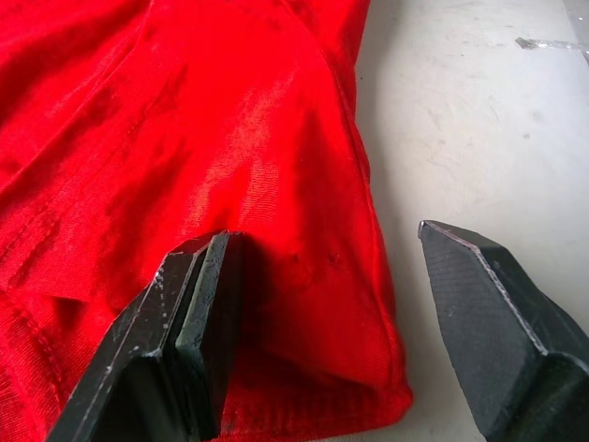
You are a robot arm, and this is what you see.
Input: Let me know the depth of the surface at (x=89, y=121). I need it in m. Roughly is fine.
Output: 0.12 meters
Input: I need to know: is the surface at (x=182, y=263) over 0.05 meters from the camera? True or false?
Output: true
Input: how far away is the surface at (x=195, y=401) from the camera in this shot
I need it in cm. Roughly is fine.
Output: 6 centimeters
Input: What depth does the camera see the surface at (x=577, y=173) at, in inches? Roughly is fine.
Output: 5 inches
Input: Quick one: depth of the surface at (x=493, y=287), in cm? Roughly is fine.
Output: 7 centimeters
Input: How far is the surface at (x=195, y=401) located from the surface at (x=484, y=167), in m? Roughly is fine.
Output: 0.12 meters
